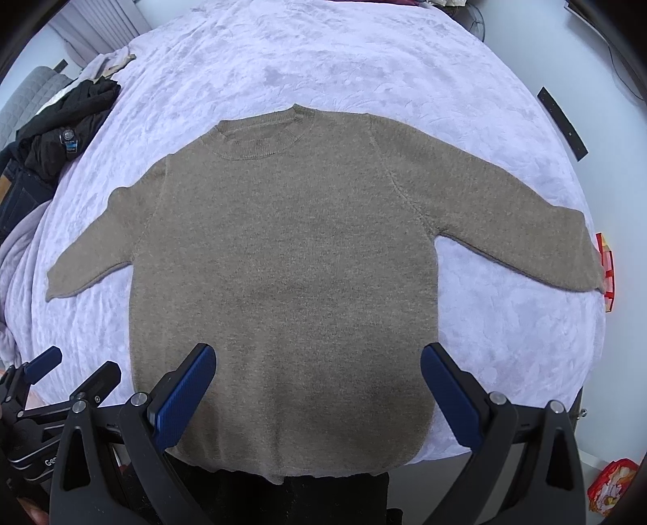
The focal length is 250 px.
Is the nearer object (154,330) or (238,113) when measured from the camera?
(154,330)

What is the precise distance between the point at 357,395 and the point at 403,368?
5.4 cm

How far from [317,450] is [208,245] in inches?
10.78

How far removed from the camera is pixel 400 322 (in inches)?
9.45

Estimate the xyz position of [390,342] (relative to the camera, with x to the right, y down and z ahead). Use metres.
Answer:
(0.073, 0.068, 0.237)

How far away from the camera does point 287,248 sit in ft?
0.90

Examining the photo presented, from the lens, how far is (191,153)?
0.33 meters

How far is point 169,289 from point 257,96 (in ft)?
1.10

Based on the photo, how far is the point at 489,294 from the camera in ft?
0.77

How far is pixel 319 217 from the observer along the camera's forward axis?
278 mm

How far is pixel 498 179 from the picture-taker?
253mm

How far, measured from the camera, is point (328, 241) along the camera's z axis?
27.0cm

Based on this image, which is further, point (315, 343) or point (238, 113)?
point (238, 113)

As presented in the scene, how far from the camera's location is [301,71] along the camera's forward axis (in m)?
0.33

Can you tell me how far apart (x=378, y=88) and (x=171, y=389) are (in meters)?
0.44

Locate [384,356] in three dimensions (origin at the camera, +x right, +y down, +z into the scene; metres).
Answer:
(0.067, 0.082, 0.235)

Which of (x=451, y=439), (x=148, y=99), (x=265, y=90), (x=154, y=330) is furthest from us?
(x=148, y=99)

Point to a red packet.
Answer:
[607, 258]
